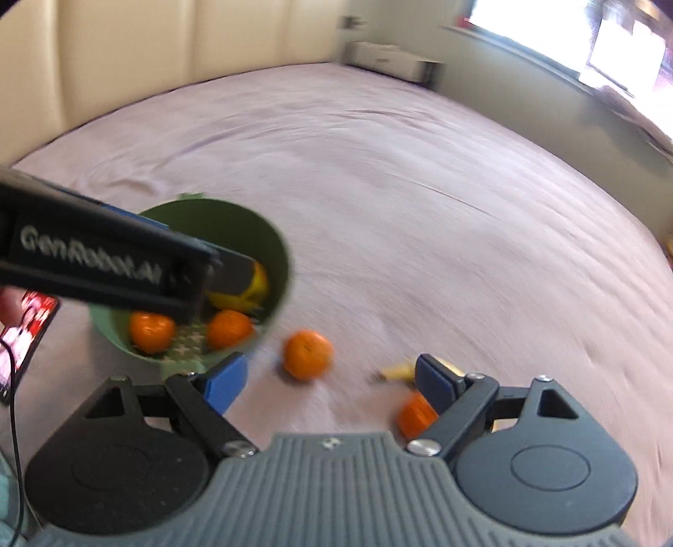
### Is the spot at pixel (109, 166) farther from the camera than the spot at pixel (449, 100), or is it the other way around?
the spot at pixel (449, 100)

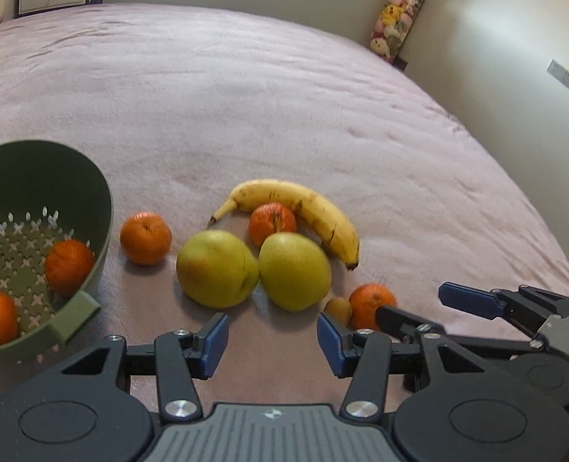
### Is the spot at pixel (253, 272) farther from the camera than the spot at pixel (190, 228), or is it the other way around?
the spot at pixel (190, 228)

